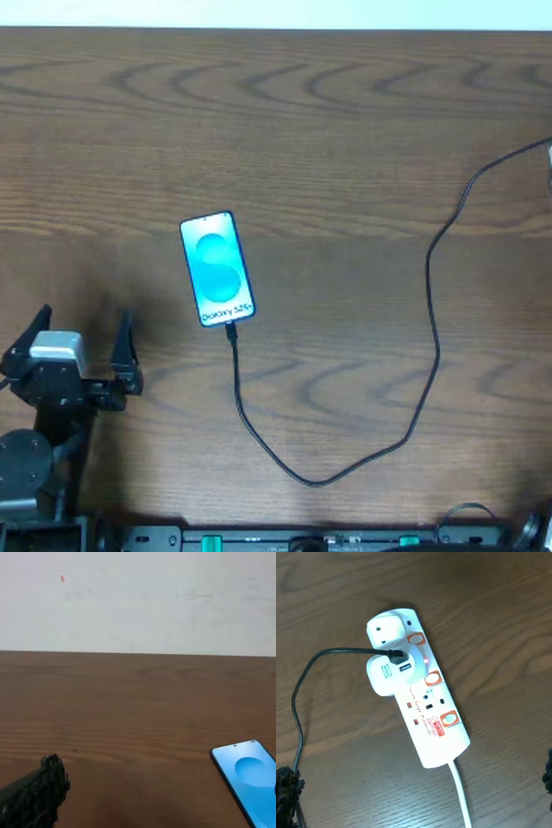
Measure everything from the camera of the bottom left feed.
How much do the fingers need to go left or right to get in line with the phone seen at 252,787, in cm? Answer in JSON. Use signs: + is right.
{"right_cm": 9.4}
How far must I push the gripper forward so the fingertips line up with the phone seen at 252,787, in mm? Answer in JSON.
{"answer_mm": 137}
